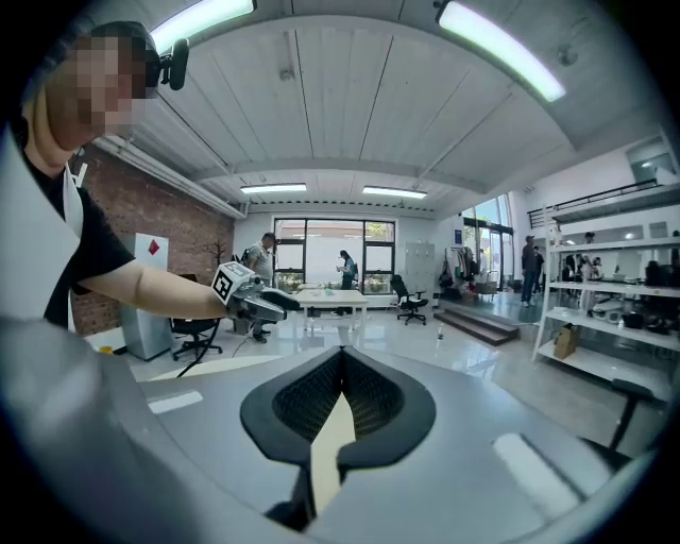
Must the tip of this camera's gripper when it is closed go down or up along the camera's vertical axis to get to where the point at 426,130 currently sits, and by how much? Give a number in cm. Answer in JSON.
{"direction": "up", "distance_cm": 178.2}

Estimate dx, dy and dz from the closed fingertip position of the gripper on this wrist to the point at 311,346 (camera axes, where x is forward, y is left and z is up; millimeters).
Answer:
(2184, 447, -1142)

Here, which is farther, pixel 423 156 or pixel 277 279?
pixel 277 279

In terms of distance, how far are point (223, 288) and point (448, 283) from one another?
5124mm

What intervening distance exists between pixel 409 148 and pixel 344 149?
3.093 feet

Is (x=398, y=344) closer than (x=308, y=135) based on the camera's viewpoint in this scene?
No

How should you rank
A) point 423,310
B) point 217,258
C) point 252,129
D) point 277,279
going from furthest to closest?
point 277,279 > point 423,310 > point 217,258 > point 252,129

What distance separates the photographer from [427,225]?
434.3 centimetres

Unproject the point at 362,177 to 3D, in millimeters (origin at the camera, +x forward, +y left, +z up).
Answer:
(2859, -411, 1759)

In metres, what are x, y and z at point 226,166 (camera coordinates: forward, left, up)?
(2.126, 1.961, 1.753)

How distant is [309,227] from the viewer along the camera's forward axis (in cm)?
445.6

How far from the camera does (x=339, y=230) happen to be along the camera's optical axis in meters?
4.506

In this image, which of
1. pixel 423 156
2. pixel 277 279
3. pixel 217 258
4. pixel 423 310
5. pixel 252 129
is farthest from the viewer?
pixel 277 279

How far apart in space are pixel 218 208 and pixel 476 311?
632.5 centimetres

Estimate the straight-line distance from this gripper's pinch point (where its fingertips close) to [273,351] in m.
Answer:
2.440

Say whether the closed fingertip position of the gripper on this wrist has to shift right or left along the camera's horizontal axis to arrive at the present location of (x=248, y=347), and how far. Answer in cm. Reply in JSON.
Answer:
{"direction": "left", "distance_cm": 135.8}

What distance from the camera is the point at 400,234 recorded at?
4.334m

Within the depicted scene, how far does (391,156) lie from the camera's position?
214.9 cm

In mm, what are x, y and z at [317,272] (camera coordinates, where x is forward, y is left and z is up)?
(4511, 693, -108)

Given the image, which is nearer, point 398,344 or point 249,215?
point 398,344

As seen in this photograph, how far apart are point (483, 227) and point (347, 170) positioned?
5.022m

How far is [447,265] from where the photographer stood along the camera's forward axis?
4179 millimetres

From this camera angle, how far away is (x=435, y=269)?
4.357m

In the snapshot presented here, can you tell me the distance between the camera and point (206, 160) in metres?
1.884

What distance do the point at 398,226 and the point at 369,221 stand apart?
2.843 ft

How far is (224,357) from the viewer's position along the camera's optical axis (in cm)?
166.1

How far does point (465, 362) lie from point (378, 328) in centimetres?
164.6
